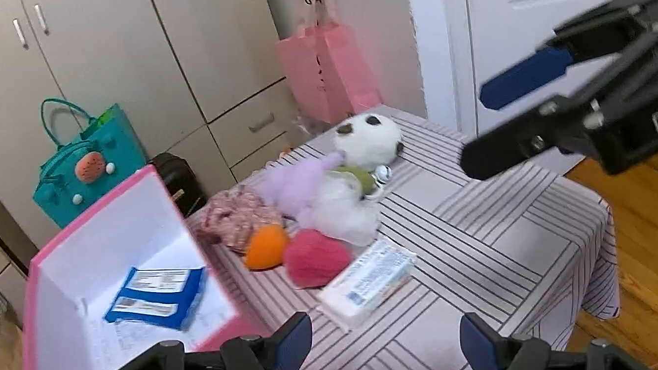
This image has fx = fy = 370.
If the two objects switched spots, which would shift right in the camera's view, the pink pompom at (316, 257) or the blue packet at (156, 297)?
the blue packet
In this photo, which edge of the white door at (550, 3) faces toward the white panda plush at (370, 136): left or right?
left
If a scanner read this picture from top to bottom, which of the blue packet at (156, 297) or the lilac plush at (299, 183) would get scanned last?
the blue packet
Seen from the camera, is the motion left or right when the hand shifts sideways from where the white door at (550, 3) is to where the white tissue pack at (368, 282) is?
left
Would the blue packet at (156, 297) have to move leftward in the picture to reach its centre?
no
